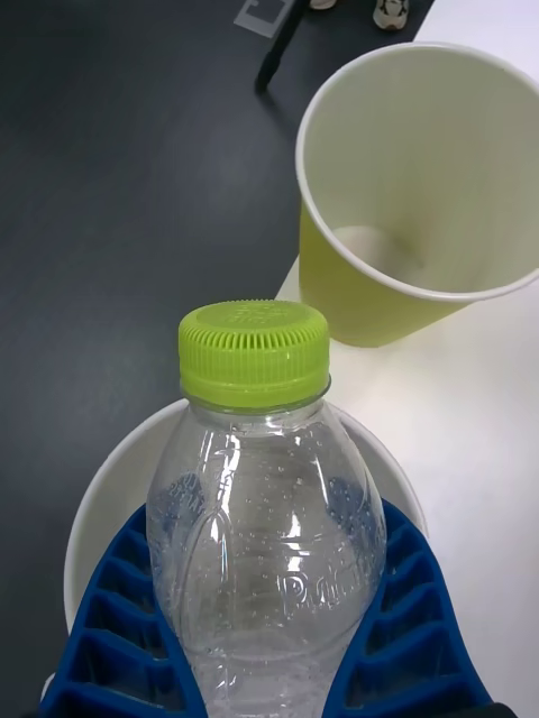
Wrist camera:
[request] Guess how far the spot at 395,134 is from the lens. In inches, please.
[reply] 15.7 inches
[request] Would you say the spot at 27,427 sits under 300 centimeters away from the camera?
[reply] Yes
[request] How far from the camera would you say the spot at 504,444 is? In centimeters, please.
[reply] 49.8 centimeters
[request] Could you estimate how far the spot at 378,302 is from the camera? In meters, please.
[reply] 0.329 meters
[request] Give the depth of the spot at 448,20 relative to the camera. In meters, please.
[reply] 0.633 meters
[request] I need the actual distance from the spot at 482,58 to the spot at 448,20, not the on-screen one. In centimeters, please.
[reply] 41.0 centimeters
